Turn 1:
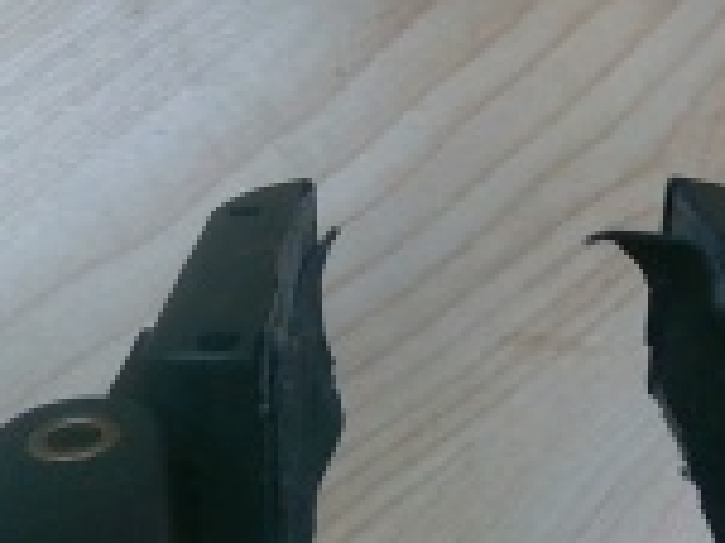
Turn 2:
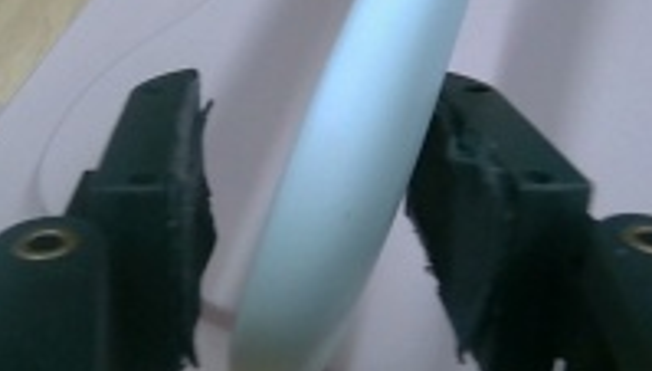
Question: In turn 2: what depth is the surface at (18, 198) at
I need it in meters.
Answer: Roughly 0.167 m.

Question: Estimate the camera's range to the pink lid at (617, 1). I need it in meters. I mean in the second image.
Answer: Roughly 0.219 m.

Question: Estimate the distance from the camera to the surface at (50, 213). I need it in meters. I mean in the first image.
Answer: Roughly 0.198 m.

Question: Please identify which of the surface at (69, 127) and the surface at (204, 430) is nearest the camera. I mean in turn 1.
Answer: The surface at (204, 430).

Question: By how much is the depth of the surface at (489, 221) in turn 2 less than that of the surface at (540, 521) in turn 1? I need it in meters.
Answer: 0.102 m.

